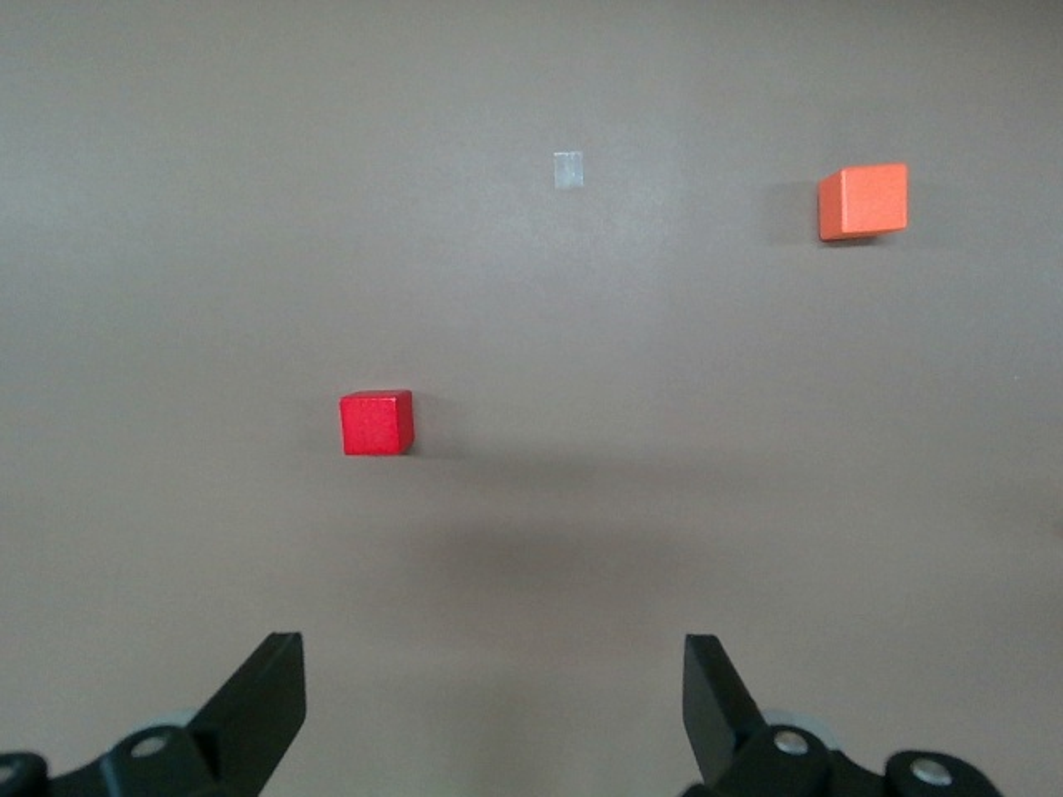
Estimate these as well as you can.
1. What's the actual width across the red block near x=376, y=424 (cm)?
Approximately 6.3 cm.
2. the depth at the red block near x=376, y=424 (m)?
I'd say 0.535 m.
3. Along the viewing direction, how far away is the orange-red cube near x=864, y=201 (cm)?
Roughly 50.2 cm from the viewpoint.
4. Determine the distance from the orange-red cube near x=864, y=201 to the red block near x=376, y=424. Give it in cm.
Somewhere around 43.0 cm.
